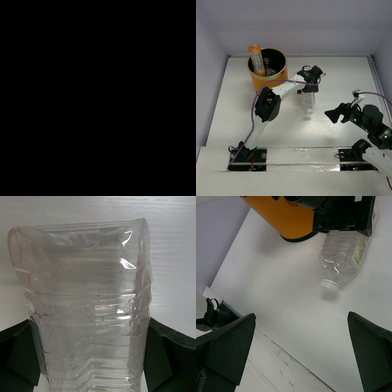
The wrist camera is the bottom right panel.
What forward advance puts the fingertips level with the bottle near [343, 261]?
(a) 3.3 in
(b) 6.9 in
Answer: (b)
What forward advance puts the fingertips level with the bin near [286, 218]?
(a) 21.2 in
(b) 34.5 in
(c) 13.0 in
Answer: (c)
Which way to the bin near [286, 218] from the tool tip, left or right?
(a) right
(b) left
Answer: (b)
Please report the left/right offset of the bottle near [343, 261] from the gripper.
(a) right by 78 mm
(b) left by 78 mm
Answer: (a)
